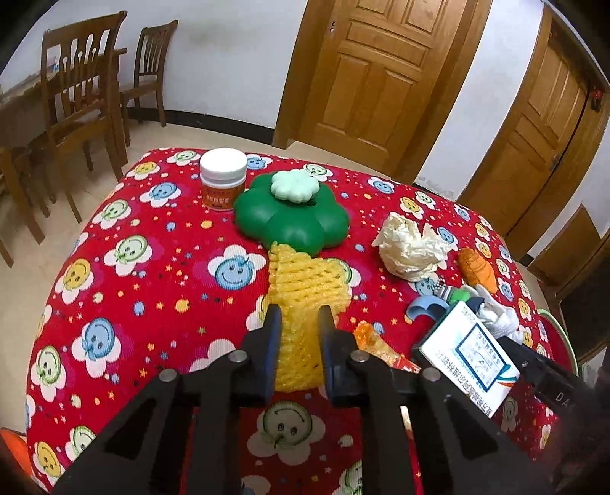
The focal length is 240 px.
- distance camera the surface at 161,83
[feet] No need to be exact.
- 4 ft
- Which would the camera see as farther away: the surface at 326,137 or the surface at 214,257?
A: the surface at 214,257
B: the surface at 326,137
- B
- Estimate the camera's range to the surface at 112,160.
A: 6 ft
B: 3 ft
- B
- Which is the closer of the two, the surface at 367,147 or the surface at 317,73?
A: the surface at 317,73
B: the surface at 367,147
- A
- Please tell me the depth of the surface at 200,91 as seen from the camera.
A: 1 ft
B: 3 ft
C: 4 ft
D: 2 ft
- C
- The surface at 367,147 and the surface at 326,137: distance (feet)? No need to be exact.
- 1 ft
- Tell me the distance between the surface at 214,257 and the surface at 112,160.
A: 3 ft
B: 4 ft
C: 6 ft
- B
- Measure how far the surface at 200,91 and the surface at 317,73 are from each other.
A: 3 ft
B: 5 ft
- A
